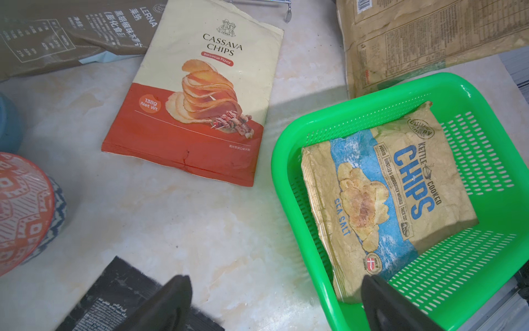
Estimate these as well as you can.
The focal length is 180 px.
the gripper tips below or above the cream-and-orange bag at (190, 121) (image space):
below
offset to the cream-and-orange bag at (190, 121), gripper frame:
113 millimeters to the left, 33 millimeters up, 203 millimeters forward
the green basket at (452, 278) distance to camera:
234 millimeters
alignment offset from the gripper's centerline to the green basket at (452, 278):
232 millimeters to the right, 127 millimeters down
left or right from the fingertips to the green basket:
right
